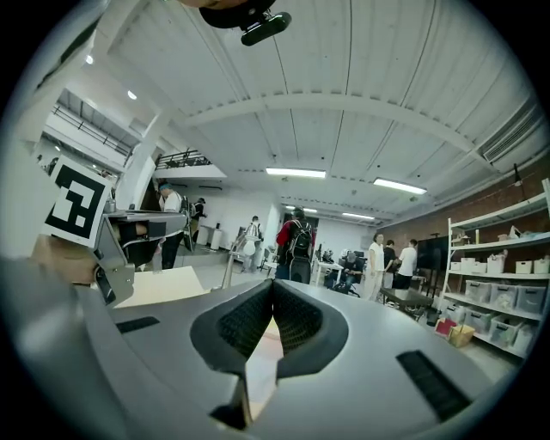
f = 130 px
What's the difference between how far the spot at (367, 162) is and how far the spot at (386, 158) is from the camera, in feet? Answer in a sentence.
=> Relative to the spot at (386, 158), the spot at (367, 162) is further back by 0.9ft.
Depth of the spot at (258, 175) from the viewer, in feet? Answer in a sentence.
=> The spot at (258, 175) has a depth from the camera of 12.1ft.
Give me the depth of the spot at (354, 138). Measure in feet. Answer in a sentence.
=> The estimated depth of the spot at (354, 138) from the camera is 5.6ft.
